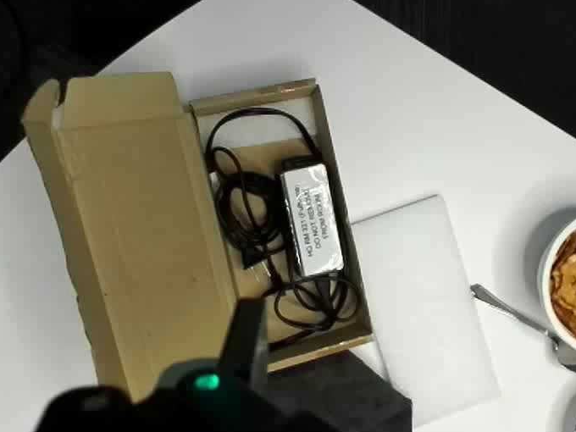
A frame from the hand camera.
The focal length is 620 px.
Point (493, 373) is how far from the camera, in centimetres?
67.0 centimetres, roughly.
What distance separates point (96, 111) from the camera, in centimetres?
It's 53.2 centimetres away.
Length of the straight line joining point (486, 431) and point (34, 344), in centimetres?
roughly 48.7 centimetres
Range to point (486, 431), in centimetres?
I'd say 67.4 centimetres.
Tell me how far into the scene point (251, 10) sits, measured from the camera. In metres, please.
About 0.624 metres.
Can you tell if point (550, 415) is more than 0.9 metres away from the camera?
no
